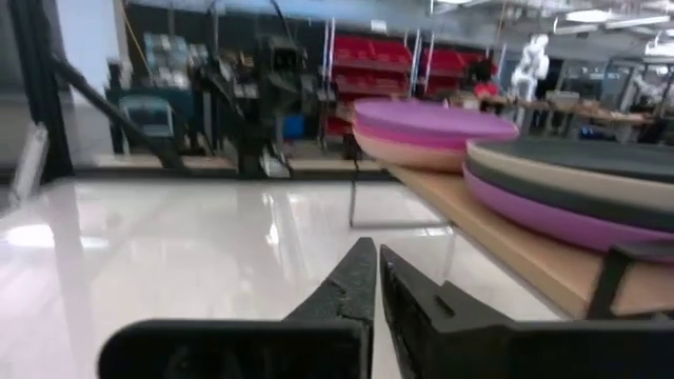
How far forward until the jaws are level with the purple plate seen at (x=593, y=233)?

Close to 6.5 centimetres.

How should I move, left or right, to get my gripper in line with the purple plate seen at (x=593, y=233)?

The answer is right.

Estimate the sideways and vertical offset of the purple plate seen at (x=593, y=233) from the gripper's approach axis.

Go 12.5 centimetres right and 2.8 centimetres down.

